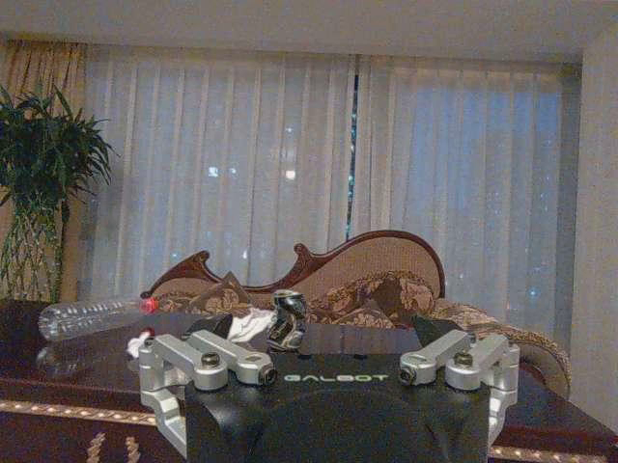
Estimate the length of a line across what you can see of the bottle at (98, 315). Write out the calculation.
Actual size ≈ 5.4 cm
Opposite edges: (96, 301), (101, 330)
Apparent size = √((101 − 96)² + (330 − 301)²) = 29 px
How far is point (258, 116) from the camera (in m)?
2.830
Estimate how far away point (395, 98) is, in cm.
282.6
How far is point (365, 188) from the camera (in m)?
2.812
